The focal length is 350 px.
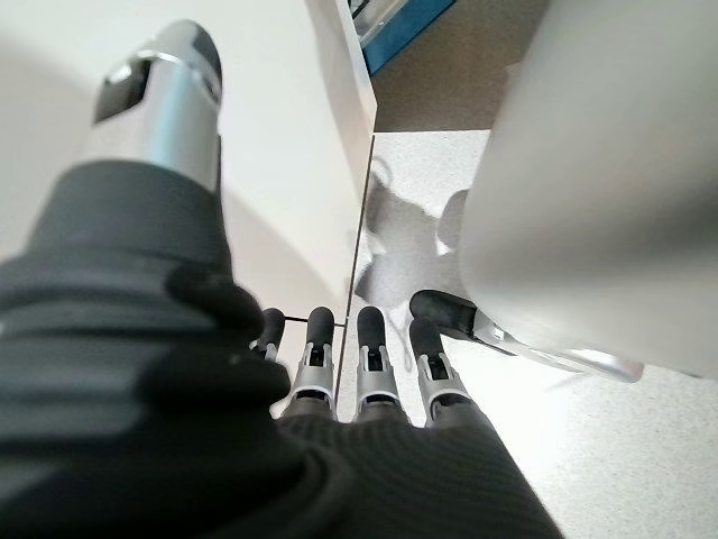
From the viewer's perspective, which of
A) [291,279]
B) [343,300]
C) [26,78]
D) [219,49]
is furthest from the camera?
[343,300]

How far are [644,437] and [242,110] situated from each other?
0.73 meters

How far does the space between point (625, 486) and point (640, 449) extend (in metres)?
0.06

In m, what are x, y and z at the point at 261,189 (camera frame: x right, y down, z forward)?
(-0.063, -0.051, 0.306)

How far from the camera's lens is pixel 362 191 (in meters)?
0.61

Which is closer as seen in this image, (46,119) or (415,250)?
(46,119)

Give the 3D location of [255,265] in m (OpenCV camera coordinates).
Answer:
(-0.068, 0.016, 0.304)

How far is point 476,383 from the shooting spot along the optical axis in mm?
603

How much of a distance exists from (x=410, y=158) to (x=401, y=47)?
22.1cm

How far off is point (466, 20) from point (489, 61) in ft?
0.38

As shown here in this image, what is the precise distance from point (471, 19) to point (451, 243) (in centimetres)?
49.9

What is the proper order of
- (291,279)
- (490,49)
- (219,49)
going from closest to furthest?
1. (219,49)
2. (291,279)
3. (490,49)

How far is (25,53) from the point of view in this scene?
0.469 feet

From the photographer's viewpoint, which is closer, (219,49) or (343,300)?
(219,49)

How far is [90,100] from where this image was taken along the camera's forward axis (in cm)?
16.9

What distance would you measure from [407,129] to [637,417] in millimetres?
620

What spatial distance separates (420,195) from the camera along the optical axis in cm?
69.2

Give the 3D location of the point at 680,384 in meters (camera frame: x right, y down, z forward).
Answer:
(0.534, 0.212, 0.560)

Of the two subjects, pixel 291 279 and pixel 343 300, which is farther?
pixel 343 300

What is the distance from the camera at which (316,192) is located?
1.375 ft

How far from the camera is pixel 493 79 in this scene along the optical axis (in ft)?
2.39

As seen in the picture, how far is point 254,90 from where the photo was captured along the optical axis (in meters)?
0.29

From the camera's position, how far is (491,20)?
2.517 feet
